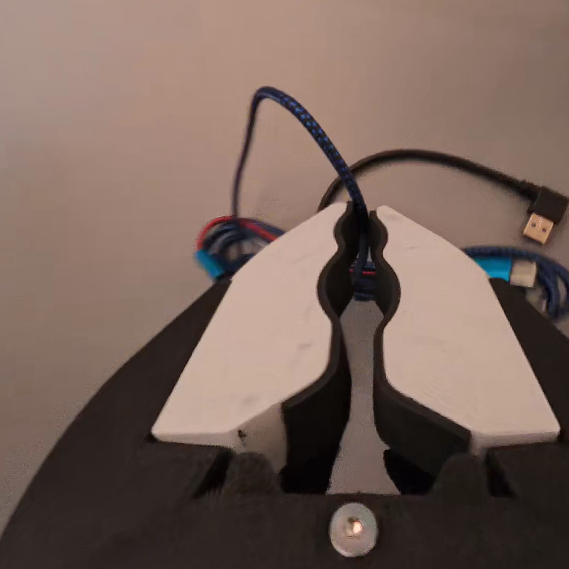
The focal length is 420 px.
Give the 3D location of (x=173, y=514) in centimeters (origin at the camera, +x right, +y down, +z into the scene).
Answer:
(-1.2, 2.7, 5.9)

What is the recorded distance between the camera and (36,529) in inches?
2.56

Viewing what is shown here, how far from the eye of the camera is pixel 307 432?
2.90 inches

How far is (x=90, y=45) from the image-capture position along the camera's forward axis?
257mm

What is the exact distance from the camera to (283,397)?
73mm

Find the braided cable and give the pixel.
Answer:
(315,128)

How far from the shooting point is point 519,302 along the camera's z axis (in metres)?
0.081

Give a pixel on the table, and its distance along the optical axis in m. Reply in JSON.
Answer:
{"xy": [84, 9], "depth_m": 0.256}

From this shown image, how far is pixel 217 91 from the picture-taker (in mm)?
240

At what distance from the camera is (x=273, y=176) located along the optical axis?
0.773ft

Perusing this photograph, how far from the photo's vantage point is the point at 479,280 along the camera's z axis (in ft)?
0.289

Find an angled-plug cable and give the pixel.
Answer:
[435,160]
